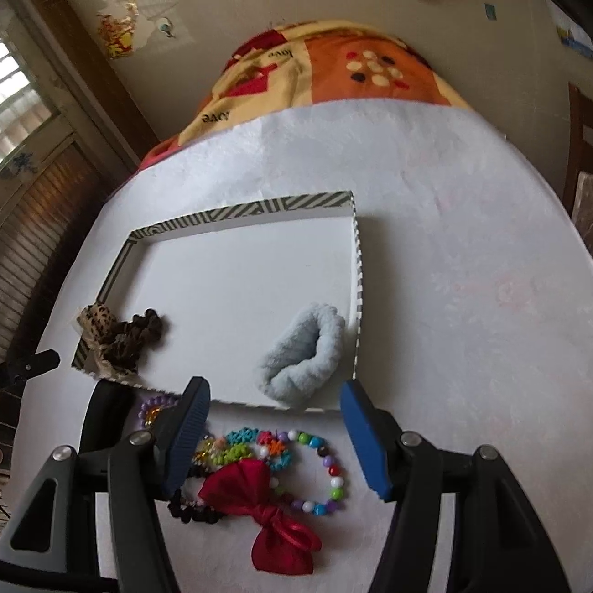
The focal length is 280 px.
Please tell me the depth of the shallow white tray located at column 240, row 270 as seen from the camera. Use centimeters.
About 30.9 cm
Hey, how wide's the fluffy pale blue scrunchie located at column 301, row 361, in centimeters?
About 4.5 cm
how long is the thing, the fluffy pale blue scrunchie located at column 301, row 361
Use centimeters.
About 7.4 cm
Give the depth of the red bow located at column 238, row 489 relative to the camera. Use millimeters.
About 170 mm
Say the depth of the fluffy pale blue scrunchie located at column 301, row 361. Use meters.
About 0.203 m
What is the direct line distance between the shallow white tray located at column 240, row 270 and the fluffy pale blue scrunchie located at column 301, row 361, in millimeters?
About 146 mm
